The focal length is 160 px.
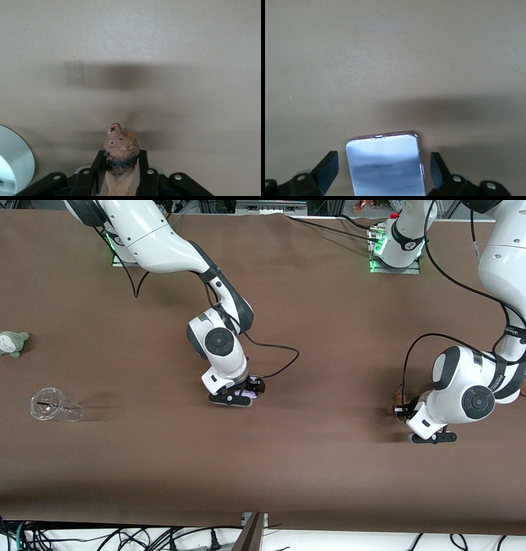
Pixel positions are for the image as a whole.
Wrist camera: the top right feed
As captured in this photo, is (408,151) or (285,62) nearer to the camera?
(408,151)

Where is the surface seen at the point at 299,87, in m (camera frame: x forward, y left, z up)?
(0.181, 0.113, 0.012)

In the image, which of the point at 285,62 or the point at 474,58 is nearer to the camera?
the point at 474,58

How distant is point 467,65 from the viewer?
0.524ft

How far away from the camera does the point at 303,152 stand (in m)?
0.186

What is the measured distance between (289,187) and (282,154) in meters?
0.114

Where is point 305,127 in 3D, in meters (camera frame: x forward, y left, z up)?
(0.183, 0.106, -0.034)

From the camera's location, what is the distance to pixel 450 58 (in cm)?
16.1

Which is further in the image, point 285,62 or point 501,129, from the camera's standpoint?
point 285,62

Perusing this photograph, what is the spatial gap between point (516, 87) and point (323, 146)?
21.8cm

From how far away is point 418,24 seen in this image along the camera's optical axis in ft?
0.532

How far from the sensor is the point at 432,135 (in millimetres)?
168

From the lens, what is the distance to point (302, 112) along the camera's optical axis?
0.599 ft

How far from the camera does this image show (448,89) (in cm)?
16.3

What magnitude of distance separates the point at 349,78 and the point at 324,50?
1.65 inches

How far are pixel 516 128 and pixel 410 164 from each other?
11.4 cm

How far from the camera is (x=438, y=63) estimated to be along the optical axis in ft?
0.533

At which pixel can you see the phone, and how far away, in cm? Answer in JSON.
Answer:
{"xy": [385, 163], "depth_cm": 16.1}
